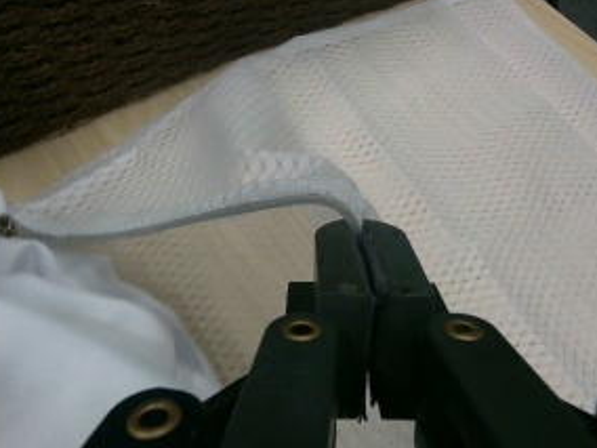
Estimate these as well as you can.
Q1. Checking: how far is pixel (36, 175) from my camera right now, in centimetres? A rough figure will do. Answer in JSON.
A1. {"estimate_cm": 28}

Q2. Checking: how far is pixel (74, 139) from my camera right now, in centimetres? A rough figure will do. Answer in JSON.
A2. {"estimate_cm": 29}

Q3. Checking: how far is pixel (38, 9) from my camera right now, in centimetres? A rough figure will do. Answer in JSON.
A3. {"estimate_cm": 23}

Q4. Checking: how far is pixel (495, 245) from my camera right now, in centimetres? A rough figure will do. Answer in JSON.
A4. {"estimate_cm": 26}

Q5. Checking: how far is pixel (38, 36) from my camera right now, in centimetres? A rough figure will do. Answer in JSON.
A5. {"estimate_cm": 24}

